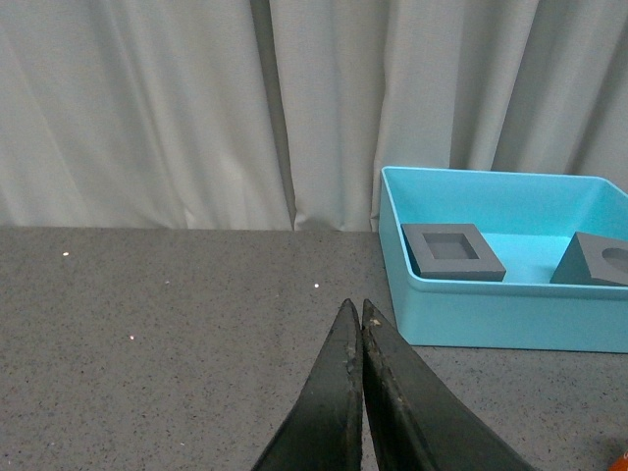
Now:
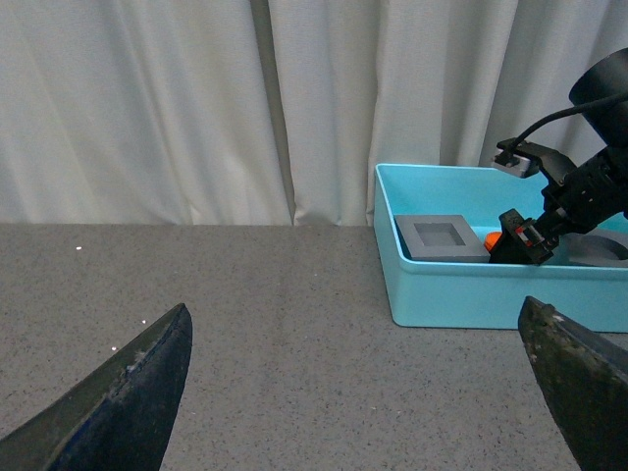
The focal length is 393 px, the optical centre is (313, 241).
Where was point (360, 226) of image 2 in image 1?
[364, 231]
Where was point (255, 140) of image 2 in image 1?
[253, 141]
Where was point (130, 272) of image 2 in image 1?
[120, 281]
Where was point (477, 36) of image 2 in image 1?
[493, 31]
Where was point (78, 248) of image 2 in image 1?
[65, 254]
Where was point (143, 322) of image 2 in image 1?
[131, 338]
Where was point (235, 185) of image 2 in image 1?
[231, 188]
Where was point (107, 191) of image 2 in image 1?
[96, 194]
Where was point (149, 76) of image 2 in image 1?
[140, 71]
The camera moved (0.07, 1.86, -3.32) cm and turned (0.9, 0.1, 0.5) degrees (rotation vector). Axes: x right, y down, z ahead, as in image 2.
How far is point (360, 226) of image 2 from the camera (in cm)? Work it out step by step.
In image 1: (364, 231)
Lens distortion: small
Without the rotation = (364, 231) rotated by (-0.9, -0.1, -0.5) degrees = (363, 237)
Shift in y = 237 − 226 = 11 px
Pixels from centre = 237 − 241 = -4 px
Depth = (focal length × move down − pixels from centre × move ahead) ÷ shift = (393 × 1.86 − (-4) × (-3.32)) ÷ 11 = (730.98 − 13.28) ÷ 11 = 717.7 ÷ 11 = 65.2 cm
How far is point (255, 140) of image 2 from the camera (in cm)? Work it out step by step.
In image 1: (253, 141)
Lens distortion: small
Without the rotation = (253, 141) rotated by (-0.9, -0.1, -0.5) degrees = (252, 148)
Shift in y = 148 − 140 = 8 px, too small to triangulate
Estimated depth ≈ 54.8 cm
